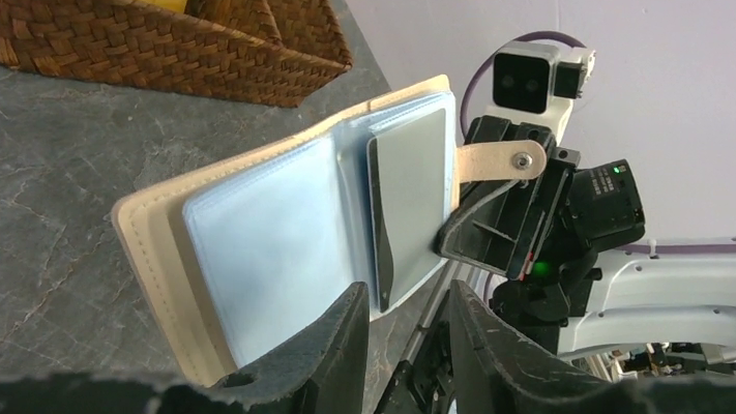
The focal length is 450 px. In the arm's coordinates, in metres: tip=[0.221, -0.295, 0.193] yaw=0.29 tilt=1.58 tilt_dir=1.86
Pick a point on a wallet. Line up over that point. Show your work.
Wallet: pixel (311, 216)
Spot straight below the gripper: (120, 402)
Gap right in the image ~ -0.028 m (measured parallel to the ground, though from here the point appears right of the landing spot)
Gap up in the image ~ 0.025 m
Image right, in the arm's axes = (cos(yaw), sin(yaw)) = (cos(0.29), sin(0.29)) = (0.958, 0.286)
Image up, in the arm's axes = (-sin(yaw), cos(yaw)) = (-0.286, 0.958)
Move = gap right * image right + gap up * image up = -0.028 * (0.958, 0.286) + 0.025 * (-0.286, 0.958) = (-0.034, 0.016) m
New position = tip + move = (0.221, -0.295) + (-0.034, 0.016) = (0.187, -0.279) m
Distance to move = sqrt((-0.034)**2 + 0.016**2) = 0.038 m
Lined up before the move (within 0.02 m)? 0.038 >= 0.02, so no
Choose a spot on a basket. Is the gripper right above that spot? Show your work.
Basket: pixel (256, 49)
Spot straight below the gripper: (120, 402)
Gap right in the image ~ -0.037 m (measured parallel to the ground, though from here the point appears right of the landing spot)
Gap up in the image ~ 0.222 m
Image right, in the arm's axes = (cos(yaw), sin(yaw)) = (cos(0.29), sin(0.29)) = (0.958, 0.286)
Image up, in the arm's axes = (-sin(yaw), cos(yaw)) = (-0.286, 0.958)
Move = gap right * image right + gap up * image up = -0.037 * (0.958, 0.286) + 0.222 * (-0.286, 0.958) = (-0.099, 0.202) m
New position = tip + move = (0.221, -0.295) + (-0.099, 0.202) = (0.122, -0.093) m
Distance to move = sqrt((-0.099)**2 + 0.202**2) = 0.225 m
Lined up (within 0.02 m)? 0.225 >= 0.02, so no
